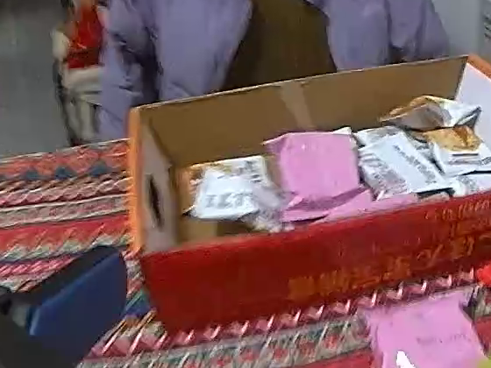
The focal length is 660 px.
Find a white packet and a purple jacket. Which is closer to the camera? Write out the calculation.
White packet: at (392, 166), depth: about 54.9 cm
Purple jacket: at (178, 11), depth: about 122.4 cm
Compare the depths: 54.9 < 122.4
Closer: white packet
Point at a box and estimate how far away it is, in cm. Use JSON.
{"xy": [207, 272], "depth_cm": 38.5}
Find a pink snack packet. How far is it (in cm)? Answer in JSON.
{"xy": [426, 343], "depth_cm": 35.8}
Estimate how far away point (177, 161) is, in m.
0.597
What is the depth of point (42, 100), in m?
2.659
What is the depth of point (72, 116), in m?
1.543
